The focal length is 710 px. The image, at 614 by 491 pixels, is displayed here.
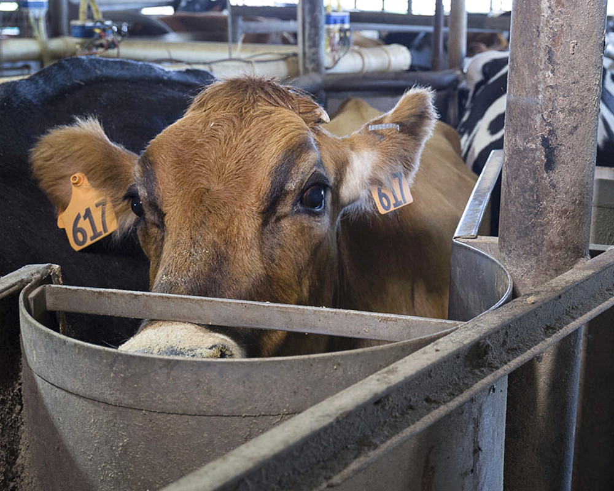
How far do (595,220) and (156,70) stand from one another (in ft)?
7.39

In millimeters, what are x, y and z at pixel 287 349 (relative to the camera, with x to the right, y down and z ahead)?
(-51, 274, 1871)

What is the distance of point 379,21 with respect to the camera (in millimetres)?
8227

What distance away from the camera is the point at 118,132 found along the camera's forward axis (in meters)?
3.18

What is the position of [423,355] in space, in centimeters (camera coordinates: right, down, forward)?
(16, 15, 95)

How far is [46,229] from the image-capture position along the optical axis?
106 inches

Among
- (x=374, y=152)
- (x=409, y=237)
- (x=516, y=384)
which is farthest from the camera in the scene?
(x=409, y=237)

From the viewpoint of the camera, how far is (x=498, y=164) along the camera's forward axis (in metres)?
2.86

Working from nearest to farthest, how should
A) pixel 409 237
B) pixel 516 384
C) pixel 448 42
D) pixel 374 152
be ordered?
pixel 516 384
pixel 374 152
pixel 409 237
pixel 448 42

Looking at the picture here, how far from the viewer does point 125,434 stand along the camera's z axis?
102 centimetres

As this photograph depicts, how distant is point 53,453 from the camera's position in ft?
3.73

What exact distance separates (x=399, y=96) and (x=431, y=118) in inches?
141

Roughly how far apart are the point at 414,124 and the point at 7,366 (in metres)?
1.54

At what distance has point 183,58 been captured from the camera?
592 centimetres

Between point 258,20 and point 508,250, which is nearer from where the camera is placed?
point 508,250

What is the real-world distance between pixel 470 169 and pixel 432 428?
3539 millimetres

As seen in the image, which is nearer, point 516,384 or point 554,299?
point 554,299

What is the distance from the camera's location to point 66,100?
3146 mm

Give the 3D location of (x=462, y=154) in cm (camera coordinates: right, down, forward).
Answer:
(104, -60, 475)

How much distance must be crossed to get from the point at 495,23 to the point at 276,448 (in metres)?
7.67

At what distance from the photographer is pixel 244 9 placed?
7.46 meters

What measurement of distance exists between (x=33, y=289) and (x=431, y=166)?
2.62 meters

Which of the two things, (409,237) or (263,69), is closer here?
(409,237)
